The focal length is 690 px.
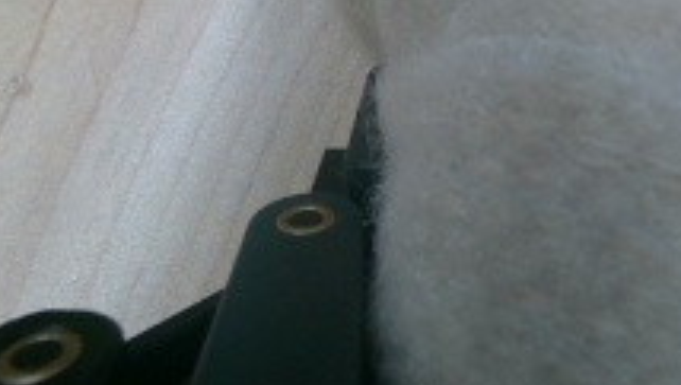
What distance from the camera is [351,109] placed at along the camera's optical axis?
122 mm

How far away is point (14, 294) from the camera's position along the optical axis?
12.1 centimetres

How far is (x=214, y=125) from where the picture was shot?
0.406 ft

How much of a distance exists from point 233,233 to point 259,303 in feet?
0.166

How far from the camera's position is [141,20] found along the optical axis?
0.130 metres

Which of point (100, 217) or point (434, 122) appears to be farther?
point (100, 217)

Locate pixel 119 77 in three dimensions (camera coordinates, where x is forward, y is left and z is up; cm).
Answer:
(12.8, 3.8, 2.0)

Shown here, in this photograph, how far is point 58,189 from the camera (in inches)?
4.89

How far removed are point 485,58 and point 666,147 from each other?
20 mm

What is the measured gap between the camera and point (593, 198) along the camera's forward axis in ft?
0.202

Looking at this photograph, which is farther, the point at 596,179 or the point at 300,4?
the point at 300,4

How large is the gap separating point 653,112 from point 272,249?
4.2 centimetres

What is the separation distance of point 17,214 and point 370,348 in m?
0.078

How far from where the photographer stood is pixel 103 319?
0.073 m

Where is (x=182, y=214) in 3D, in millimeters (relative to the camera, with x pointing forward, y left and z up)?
(121, 25, -3)

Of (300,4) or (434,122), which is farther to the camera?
(300,4)

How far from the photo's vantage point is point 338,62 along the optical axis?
0.124m

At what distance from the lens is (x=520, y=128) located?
0.211 ft

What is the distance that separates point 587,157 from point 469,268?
15 mm

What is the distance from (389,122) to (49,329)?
0.128ft

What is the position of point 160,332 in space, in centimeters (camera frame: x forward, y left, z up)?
(7.8, 1.8, -1.4)
